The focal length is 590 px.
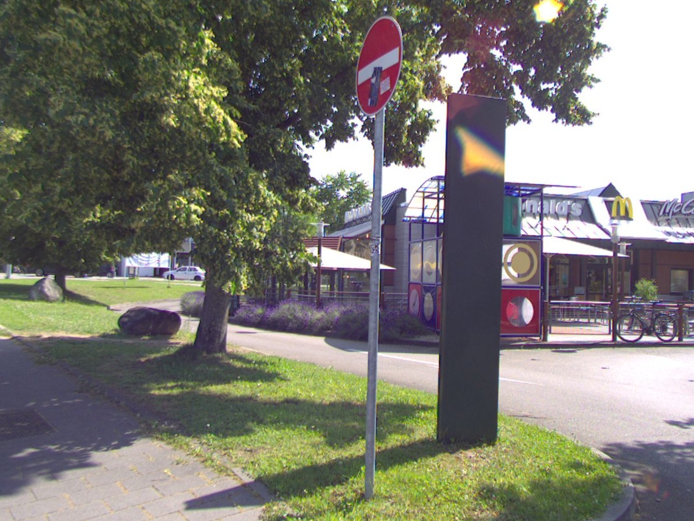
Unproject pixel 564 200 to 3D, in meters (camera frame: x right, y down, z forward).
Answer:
(10.03, -2.68, 27.34)

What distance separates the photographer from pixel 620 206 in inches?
1086

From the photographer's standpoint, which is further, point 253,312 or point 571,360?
point 253,312

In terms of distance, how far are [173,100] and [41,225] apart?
4.74 feet

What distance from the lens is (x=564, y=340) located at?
15119 mm

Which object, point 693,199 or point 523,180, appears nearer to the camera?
point 523,180

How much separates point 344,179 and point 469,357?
3383 cm

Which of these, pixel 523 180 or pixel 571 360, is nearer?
pixel 571 360

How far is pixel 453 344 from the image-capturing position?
46.8 feet

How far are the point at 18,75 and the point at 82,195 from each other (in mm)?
1262

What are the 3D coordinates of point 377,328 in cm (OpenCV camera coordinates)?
(78, 167, 1520)

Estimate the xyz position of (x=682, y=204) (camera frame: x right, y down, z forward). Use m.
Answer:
(15.51, -2.49, 27.49)

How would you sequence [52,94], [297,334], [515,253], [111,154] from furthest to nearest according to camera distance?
1. [297,334]
2. [515,253]
3. [111,154]
4. [52,94]

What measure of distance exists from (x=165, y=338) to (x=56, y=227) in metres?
6.91

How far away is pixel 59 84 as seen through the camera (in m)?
4.10

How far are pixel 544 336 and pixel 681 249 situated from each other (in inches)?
684

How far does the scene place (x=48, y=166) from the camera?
15.4ft

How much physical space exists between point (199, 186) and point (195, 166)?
17cm

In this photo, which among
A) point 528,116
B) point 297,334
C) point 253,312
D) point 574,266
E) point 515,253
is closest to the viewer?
point 528,116

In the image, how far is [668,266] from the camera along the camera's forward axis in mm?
28295

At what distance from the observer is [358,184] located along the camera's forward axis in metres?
44.8

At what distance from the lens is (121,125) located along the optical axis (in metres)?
4.34

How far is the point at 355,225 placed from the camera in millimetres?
30387
